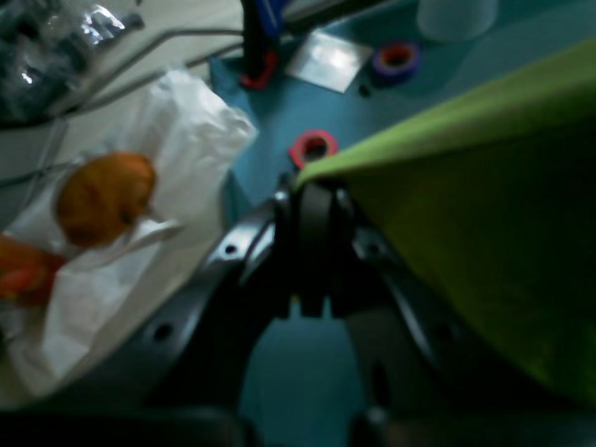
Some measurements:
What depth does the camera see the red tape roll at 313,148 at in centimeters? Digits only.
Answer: 36.5
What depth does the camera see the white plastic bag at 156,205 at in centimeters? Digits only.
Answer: 34.5
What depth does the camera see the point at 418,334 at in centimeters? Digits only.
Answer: 6.1
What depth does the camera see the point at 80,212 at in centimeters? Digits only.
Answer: 32.8
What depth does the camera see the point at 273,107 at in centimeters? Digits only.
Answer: 41.7
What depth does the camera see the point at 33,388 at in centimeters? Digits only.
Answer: 32.2
